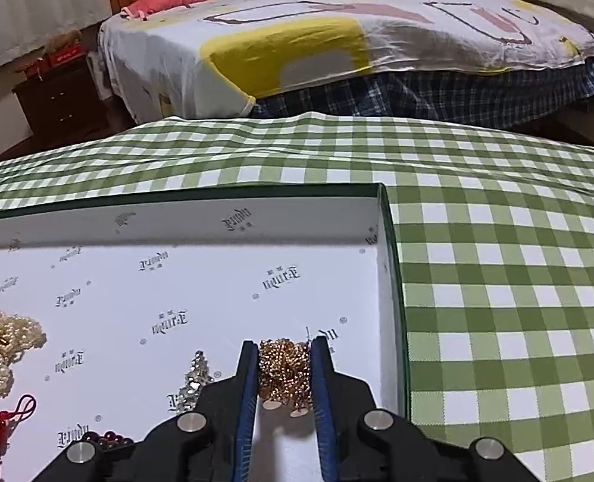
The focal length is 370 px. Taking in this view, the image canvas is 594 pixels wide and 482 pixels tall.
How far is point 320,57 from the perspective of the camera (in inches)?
16.47

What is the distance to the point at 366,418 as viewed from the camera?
0.07 m

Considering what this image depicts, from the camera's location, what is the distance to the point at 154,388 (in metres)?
0.14

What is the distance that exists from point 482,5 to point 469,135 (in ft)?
2.64

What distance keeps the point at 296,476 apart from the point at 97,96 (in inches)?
86.30

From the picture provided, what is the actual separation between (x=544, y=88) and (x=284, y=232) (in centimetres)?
89.0

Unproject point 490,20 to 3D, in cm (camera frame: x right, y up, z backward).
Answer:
(46.6, 53.4, -66.6)

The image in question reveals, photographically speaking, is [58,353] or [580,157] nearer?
[58,353]

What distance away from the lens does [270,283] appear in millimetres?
179

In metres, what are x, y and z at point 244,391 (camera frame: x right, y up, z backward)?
(-0.013, -0.039, -0.087)

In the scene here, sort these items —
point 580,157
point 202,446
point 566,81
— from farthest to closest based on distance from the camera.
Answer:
1. point 566,81
2. point 580,157
3. point 202,446

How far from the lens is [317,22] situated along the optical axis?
1.355 feet

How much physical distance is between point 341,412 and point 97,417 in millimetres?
117

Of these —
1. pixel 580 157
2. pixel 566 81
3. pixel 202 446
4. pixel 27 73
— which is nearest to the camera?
pixel 202 446

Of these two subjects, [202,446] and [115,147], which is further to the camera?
[115,147]

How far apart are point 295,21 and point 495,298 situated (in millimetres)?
434

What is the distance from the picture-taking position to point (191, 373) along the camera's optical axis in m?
0.14

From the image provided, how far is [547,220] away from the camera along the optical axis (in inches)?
7.58

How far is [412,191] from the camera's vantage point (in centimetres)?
21.6

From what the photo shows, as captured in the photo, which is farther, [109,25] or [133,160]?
[109,25]

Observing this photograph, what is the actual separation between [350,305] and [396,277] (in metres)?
0.04

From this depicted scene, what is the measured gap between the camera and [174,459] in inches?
2.35

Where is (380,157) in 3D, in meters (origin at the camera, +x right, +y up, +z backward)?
(0.071, 0.071, -0.301)
